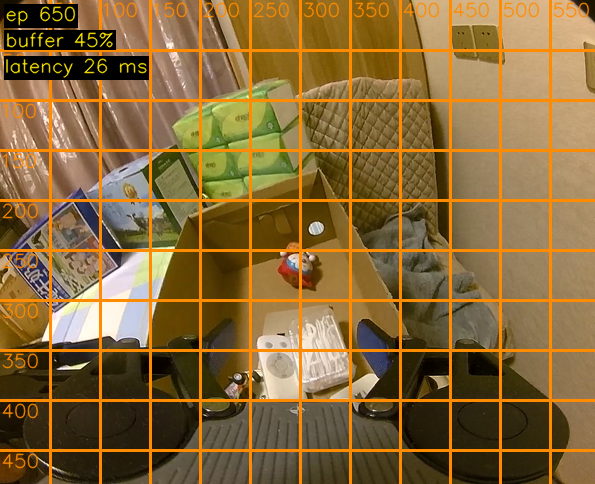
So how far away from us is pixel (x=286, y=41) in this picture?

524 millimeters

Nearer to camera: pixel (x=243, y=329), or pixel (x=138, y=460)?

pixel (x=138, y=460)

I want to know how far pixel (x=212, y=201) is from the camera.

650 millimeters

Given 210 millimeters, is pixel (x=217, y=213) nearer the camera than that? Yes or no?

no

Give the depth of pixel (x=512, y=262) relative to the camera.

596 millimeters

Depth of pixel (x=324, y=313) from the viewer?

313 millimeters

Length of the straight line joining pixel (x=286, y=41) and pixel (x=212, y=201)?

443 millimeters

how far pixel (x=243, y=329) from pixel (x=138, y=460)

345 millimeters

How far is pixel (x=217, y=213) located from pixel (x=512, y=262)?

740 millimeters

